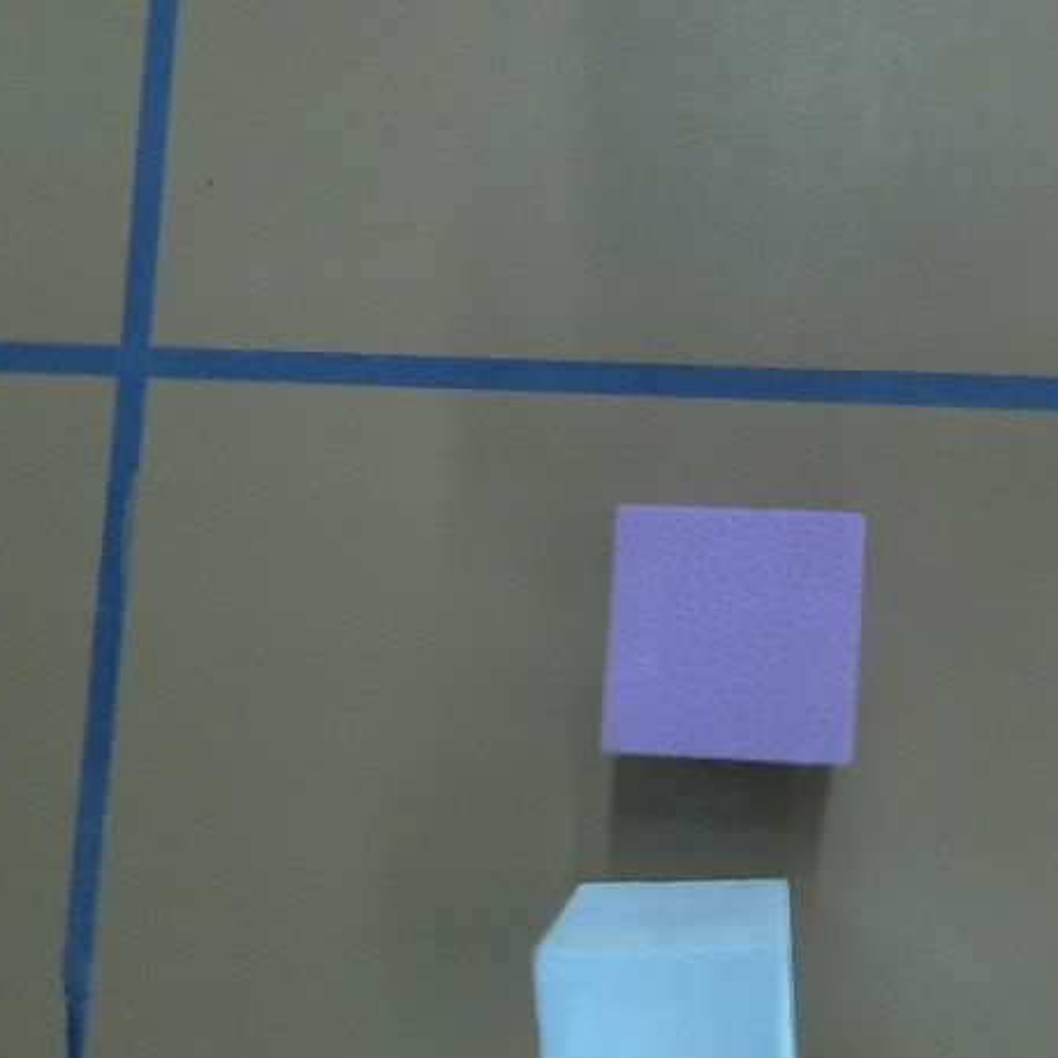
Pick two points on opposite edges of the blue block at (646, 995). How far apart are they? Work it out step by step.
Actual size ~ 6.2 cm
Edge pixels: (535, 995), (792, 995)
Size in pixels = 792 - 535 = 257 px
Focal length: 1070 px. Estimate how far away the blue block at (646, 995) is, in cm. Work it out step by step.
Depth = focal length * actual size / size in pixels = 1070 * 6.2 / 257 = 25.8 cm
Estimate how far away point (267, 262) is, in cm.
33.3
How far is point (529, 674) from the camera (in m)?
0.323
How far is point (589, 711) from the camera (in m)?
0.321
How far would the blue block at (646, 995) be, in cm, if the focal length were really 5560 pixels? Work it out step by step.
Depth = focal length * actual size / size in pixels = 5560 * 6.2 / 257 = 134.1 cm
